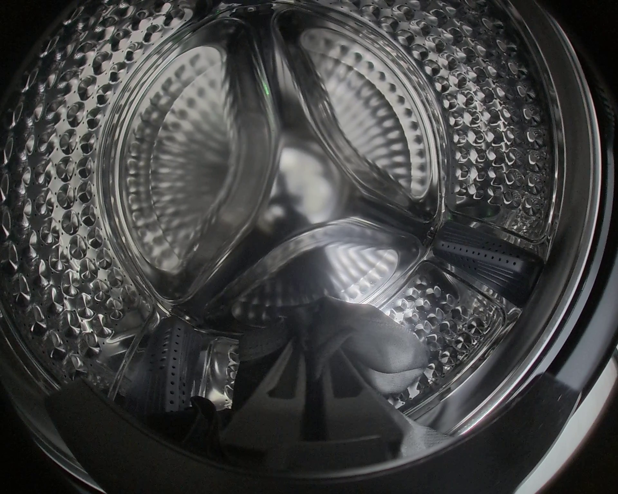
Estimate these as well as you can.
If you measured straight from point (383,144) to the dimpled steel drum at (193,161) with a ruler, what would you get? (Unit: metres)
0.233 metres

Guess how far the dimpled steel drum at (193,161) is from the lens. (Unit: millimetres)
143 millimetres

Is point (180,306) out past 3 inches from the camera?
yes

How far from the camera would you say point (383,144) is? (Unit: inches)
7.6 inches

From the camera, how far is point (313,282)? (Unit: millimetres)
243 millimetres

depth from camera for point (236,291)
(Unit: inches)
8.6 inches

